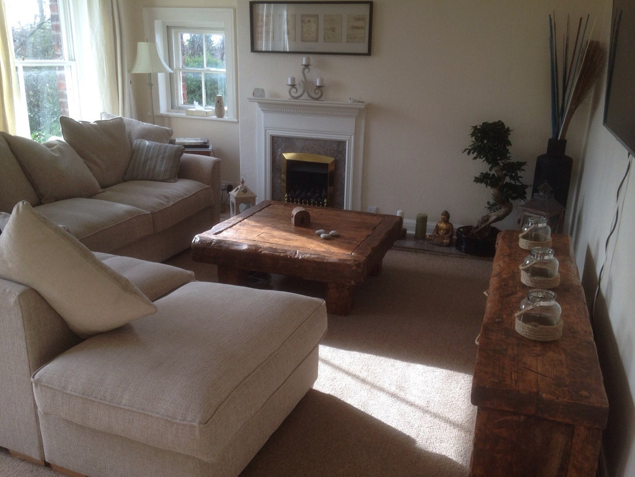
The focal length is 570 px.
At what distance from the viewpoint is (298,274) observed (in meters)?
3.06

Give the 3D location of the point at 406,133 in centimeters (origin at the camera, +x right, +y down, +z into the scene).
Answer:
(70, -83, 445)

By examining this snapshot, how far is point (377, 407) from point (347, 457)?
0.34m

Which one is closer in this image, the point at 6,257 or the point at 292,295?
the point at 6,257

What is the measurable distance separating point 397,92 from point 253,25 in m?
1.31

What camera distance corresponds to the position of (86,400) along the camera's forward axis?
1.65 m

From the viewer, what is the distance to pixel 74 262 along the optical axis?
1737mm

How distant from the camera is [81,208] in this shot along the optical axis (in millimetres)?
3365

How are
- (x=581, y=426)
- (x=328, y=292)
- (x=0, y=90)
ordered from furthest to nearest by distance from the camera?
(x=0, y=90) > (x=328, y=292) > (x=581, y=426)

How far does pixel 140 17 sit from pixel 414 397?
451 cm

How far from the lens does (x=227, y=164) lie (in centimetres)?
545

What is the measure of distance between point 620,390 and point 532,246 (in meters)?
1.00

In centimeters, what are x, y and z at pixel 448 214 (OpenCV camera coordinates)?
(100, -19, 431)

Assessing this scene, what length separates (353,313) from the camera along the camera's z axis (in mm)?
3168

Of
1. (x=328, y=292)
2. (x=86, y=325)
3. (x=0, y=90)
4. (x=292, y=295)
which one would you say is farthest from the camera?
(x=0, y=90)

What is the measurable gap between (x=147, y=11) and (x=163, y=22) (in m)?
0.17

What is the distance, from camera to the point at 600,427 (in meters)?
1.50

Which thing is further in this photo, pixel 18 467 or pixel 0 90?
pixel 0 90

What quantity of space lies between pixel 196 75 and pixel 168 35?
438mm

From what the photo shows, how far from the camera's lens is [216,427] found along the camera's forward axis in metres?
1.57

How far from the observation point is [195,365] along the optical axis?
5.56 ft

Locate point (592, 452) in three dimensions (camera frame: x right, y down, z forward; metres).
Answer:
(0.74, 0.58, 1.54)

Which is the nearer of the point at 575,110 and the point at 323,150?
the point at 575,110
